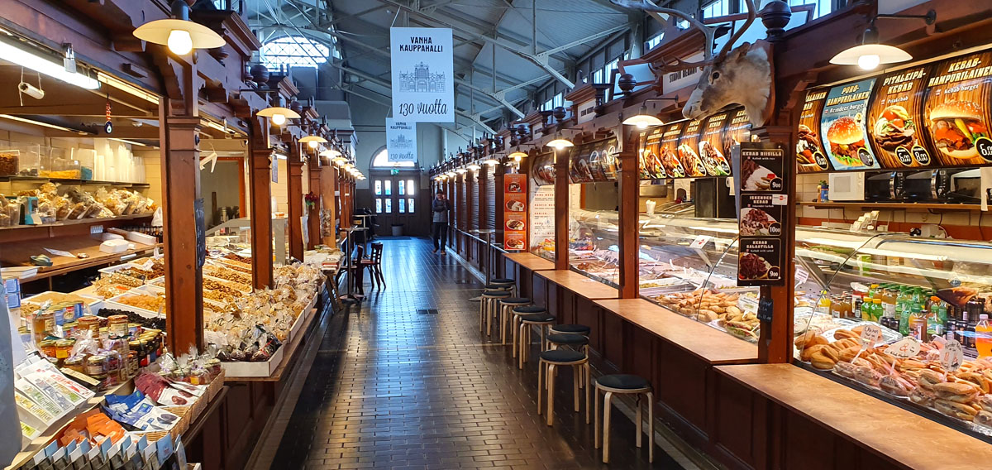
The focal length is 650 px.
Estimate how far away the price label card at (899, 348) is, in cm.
352.3
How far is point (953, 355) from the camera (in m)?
3.270
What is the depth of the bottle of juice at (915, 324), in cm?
361.3
